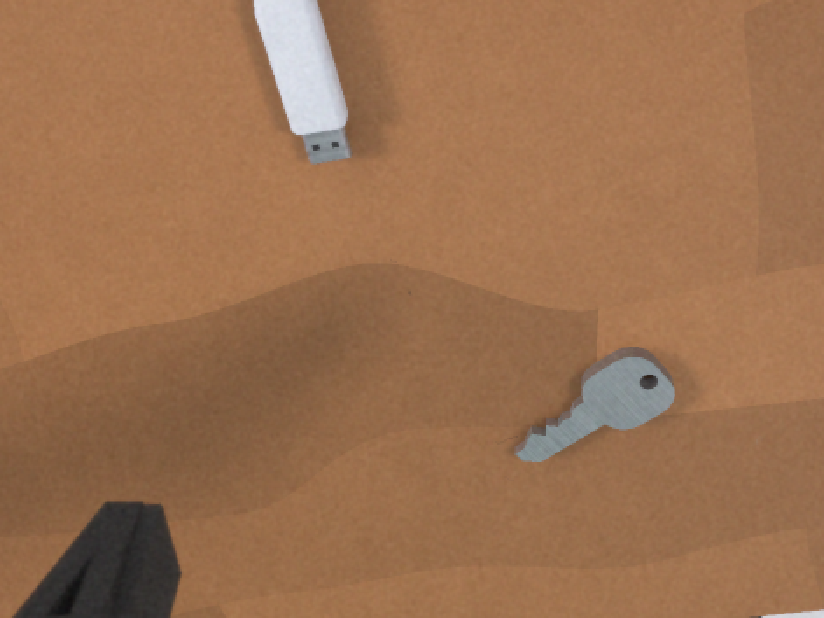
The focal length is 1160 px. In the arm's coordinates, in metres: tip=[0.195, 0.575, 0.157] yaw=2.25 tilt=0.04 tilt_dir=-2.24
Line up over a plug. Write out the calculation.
Plug: at (301, 60)
Going straight down, the gripper lands at: (553, 91)
Gap right in the picture ≈ -0.044 m
Gap up in the picture ≈ 0.007 m
Picture right, in the arm's axes = (cos(yaw), sin(yaw)) = (cos(2.25), sin(2.25)) = (-0.628, 0.778)
Picture up, in the arm's axes = (-sin(yaw), cos(yaw)) = (-0.778, -0.628)
Move = gap right × picture right + gap up × picture up = -0.044 × (-0.628, 0.778) + 0.007 × (-0.778, -0.628) = (0.022, -0.039) m
Target = tip + move = (0.195, 0.575) + (0.022, -0.039) = (0.217, 0.536) m
Length of the move = √(0.022² + (-0.039)²) = 0.045 m
Lined up before the move (within 0.02 m)? 0.045 ≥ 0.02, so no
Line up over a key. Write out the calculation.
Key: at (606, 401)
Going straight down, the gripper lands at: (553, 91)
Gap right in the picture ≈ 0.014 m
Gap up in the picture ≈ -0.070 m
Picture right, in the arm's axes = (cos(yaw), sin(yaw)) = (cos(2.25), sin(2.25)) = (-0.628, 0.778)
Picture up, in the arm's axes = (-sin(yaw), cos(yaw)) = (-0.778, -0.628)
Move = gap right × picture right + gap up × picture up = 0.014 × (-0.628, 0.778) + (-0.070) × (-0.778, -0.628) = (0.046, 0.055) m
Target = tip + move = (0.195, 0.575) + (0.046, 0.055) = (0.241, 0.630) m
Length of the move = √(0.046² + 0.055²) = 0.072 m
Lined up before the move (within 0.02 m)? 0.072 ≥ 0.02, so no
